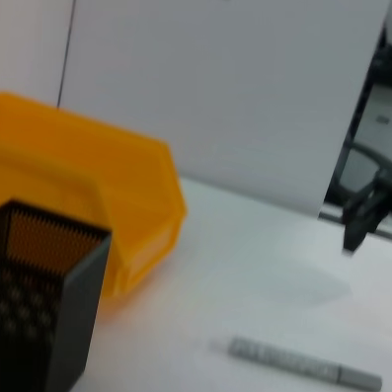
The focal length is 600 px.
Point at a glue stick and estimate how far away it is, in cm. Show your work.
Position in the image: (301, 362)
Edges: (230, 345), (381, 385)
Size in pixels = sqrt((381 - 230)^2 + (385 - 345)^2) = 156 px
Actual size ≈ 11.4 cm
Distance = focal length * actual size / size in pixels = 600 * 11.4 / 156 = 43.8 cm
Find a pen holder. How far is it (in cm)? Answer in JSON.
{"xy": [22, 312], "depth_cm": 32.4}
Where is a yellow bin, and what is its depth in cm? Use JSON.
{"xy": [39, 174], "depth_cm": 44.4}
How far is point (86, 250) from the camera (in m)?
0.377
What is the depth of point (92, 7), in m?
0.820
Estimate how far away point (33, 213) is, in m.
0.380
